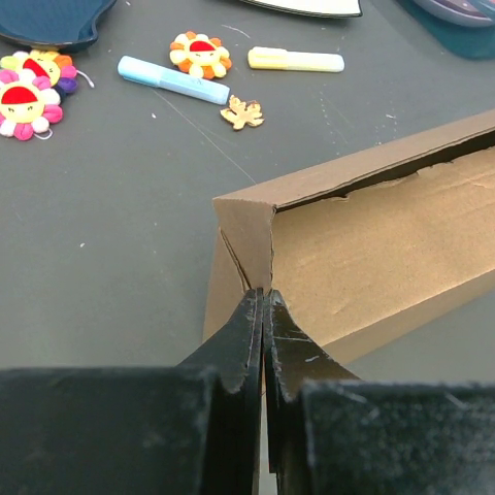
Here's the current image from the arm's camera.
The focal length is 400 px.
Input: A person stands in front of the camera, facing it. Which of their hands, right or left, is nearer to the box seen at (375, 239)?
1. left
2. right
Output: 1. left
Input: Swinging the camera left or right would put the box seen at (375, 239) farther from the centre of view. Which is it?
1. right
2. left
Output: 2. left
